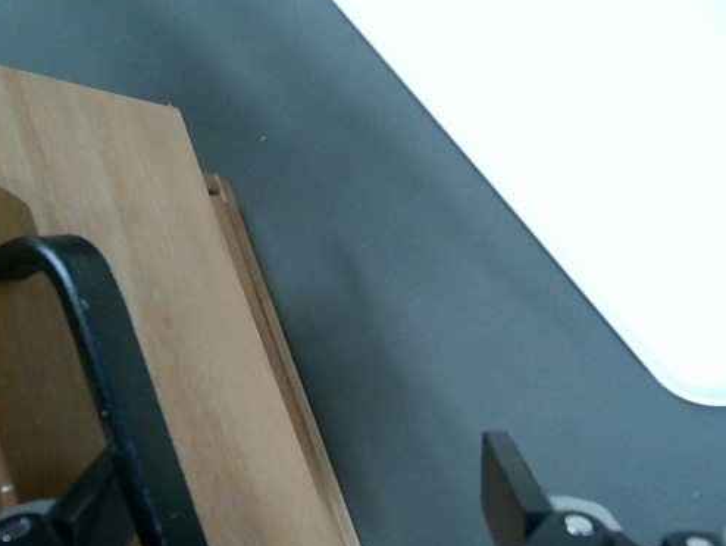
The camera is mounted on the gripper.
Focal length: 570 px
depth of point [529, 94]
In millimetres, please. Roughly 340 millimetres from the viewpoint.
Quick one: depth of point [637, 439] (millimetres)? I'd say 347 millimetres.
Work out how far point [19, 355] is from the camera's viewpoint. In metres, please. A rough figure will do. The depth is 0.15 metres.
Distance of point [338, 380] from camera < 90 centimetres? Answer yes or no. Yes.
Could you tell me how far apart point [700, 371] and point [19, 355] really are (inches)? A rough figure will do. Just about 13 inches.
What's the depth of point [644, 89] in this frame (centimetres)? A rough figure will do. 32 centimetres or so.
